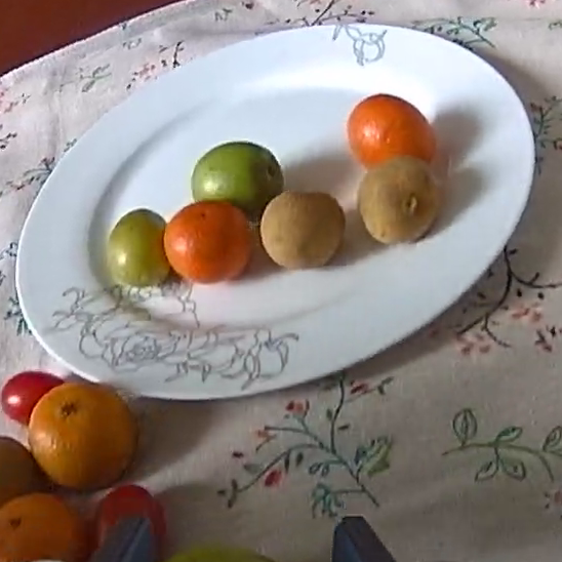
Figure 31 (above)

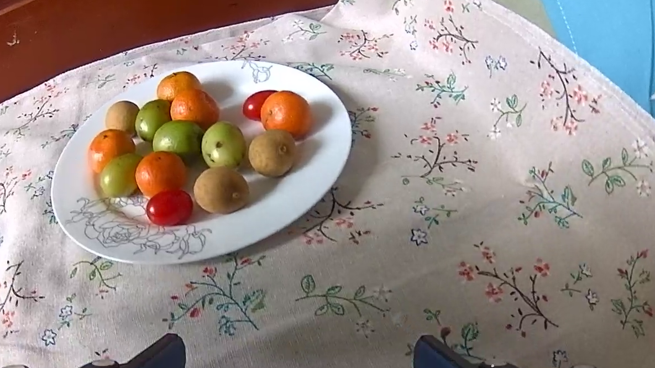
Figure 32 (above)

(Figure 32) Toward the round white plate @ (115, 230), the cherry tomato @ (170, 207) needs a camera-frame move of 3.4 cm to the left, 1.2 cm down and 0.2 cm forward.
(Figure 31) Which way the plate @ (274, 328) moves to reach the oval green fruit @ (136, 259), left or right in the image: left.
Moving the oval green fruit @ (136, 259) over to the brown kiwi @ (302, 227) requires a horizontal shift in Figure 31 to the right.
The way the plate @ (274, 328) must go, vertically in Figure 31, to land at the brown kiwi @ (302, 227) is up.
